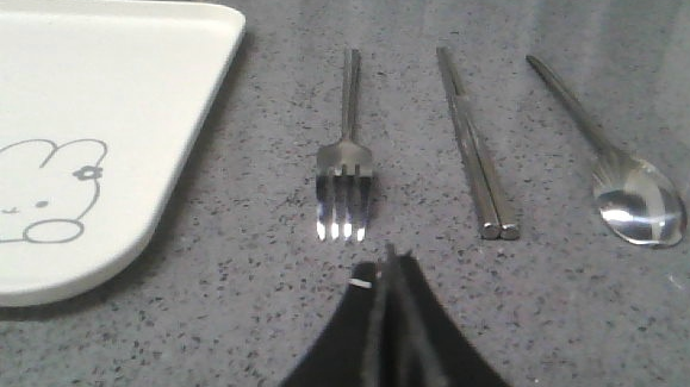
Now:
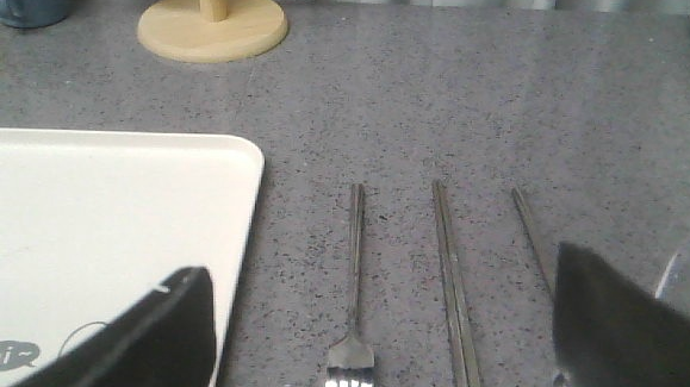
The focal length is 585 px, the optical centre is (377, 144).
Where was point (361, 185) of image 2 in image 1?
[356, 50]
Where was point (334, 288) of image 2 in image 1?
[325, 122]
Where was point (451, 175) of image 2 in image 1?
[457, 46]
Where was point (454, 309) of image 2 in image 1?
[467, 132]
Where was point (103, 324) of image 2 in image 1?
[44, 143]
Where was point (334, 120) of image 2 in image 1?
[326, 8]
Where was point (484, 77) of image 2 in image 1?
out of view
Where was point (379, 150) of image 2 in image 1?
[376, 28]
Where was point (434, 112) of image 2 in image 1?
[436, 5]
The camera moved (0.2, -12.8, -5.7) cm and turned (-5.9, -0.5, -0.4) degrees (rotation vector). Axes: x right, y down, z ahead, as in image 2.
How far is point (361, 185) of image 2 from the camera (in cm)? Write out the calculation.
Same point in image 1: (356, 50)
Lens distortion: small
With the camera's turn undone = (356, 50) rotated by (5.9, 0.5, 0.4) degrees = (362, -13)
Parallax in y = -13 - 185 = -198 px
Pixels from centre = -13 - 144 = -157 px
Depth = (focal length * move down - pixels from centre * move ahead) / parallax = (585 * (-12.8) - (-157) * (-5.7)) / (-198) = (-7488 - 894.9) / (-198) = -8382.9 / (-198) = 42.3 cm
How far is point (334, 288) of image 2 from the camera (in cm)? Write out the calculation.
Same point in image 1: (325, 122)
Lens distortion: small
With the camera's turn undone = (325, 122) rotated by (5.9, 0.5, 0.4) degrees = (330, 61)
Parallax in y = 61 - 288 = -227 px
Pixels from centre = 61 - 144 = -83 px
Depth = (focal length * move down - pixels from centre * move ahead) / parallax = (585 * (-12.8) - (-83) * (-5.7)) / (-227) = (-7488 - 473.1) / (-227) = -7961.1 / (-227) = 35.1 cm
